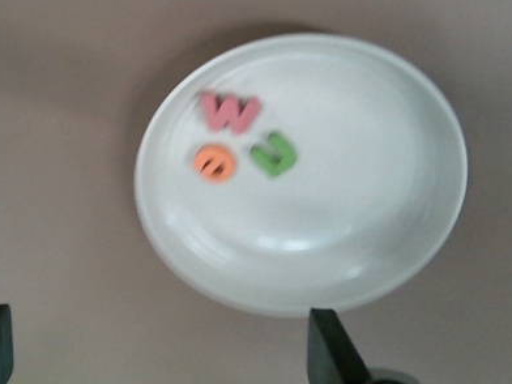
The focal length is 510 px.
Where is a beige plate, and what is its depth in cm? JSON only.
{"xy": [391, 212], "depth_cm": 32.8}
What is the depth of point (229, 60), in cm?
28.1
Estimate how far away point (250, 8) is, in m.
0.286
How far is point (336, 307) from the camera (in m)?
0.348
